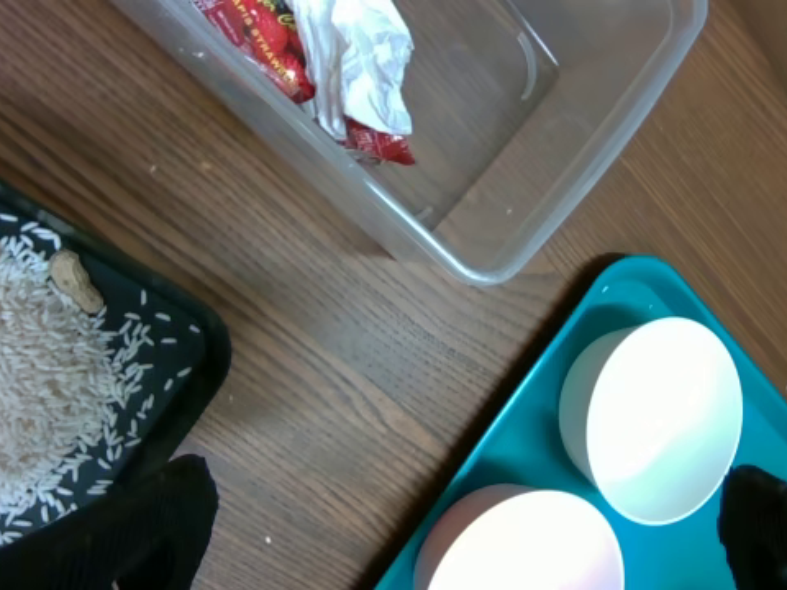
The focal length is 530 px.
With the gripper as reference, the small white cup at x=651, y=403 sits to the right.
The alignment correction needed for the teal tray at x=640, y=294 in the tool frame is 113 mm to the right and 81 mm down.
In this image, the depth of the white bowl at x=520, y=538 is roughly 277 mm.
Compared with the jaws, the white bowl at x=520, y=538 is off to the right.
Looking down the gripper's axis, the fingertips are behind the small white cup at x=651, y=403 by 207 mm.
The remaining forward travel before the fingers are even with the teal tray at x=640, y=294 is 246 mm.
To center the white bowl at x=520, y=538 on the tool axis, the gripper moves 27 mm to the right and 163 mm down.
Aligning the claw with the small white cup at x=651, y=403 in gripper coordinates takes 118 mm to the right and 141 mm down.
